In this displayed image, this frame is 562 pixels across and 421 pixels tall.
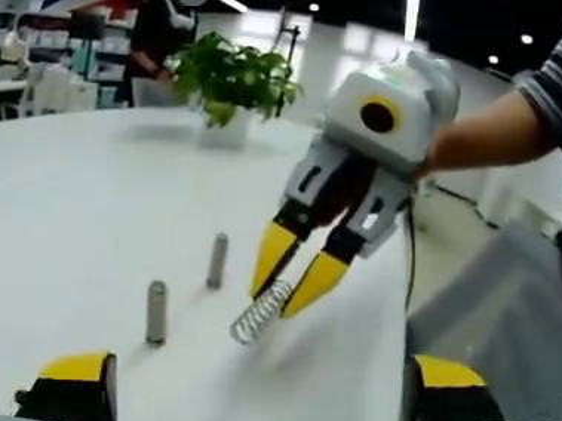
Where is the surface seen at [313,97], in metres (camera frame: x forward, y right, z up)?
(4.673, 0.517, 1.769)

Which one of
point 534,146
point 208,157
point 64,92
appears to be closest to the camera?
point 534,146

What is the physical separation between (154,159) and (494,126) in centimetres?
62.9

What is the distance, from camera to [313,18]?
4332 mm

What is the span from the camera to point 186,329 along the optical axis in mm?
240

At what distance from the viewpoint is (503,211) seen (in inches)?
137.50

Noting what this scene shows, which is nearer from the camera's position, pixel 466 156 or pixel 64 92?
pixel 466 156

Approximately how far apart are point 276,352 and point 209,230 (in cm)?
21.1

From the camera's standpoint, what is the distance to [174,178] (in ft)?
1.83

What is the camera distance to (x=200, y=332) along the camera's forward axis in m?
0.24

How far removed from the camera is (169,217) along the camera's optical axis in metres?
0.42

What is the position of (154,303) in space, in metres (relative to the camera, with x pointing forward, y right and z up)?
(0.199, -0.087, -0.064)

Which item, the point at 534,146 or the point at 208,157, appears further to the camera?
the point at 208,157

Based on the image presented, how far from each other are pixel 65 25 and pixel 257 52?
456.5 centimetres

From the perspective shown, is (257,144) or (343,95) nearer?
(343,95)

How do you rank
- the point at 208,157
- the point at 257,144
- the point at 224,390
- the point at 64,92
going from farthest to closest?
the point at 64,92
the point at 257,144
the point at 208,157
the point at 224,390

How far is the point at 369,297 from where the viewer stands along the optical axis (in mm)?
350

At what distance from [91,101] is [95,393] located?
331.6 cm

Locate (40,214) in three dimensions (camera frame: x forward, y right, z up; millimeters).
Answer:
(327, -317, -5)

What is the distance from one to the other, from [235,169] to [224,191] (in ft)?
0.51

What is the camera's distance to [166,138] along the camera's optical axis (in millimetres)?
840

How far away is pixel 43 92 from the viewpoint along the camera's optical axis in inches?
74.67

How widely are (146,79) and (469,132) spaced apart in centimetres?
138.8
